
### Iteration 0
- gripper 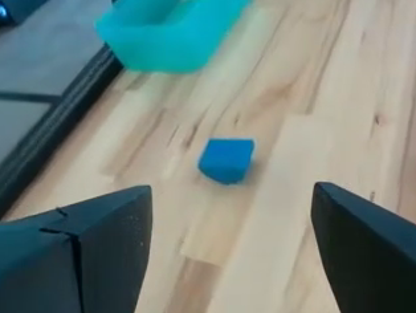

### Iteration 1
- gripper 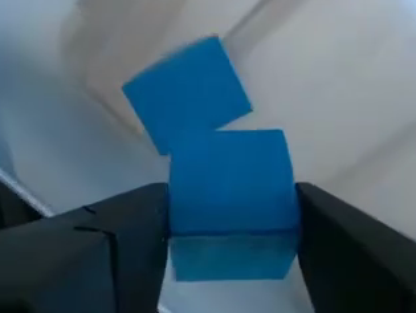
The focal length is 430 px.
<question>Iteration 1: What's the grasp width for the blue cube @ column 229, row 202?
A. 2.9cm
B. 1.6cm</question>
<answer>A.</answer>
